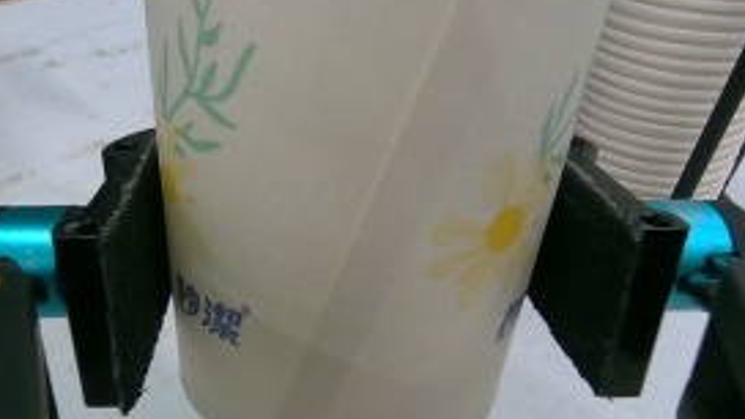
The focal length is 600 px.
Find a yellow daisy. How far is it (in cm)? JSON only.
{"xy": [491, 239], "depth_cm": 6.7}
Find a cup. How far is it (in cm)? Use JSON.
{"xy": [373, 23], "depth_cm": 5.5}
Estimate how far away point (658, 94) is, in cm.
22.0
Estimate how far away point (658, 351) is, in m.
0.214
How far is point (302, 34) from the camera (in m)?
0.056
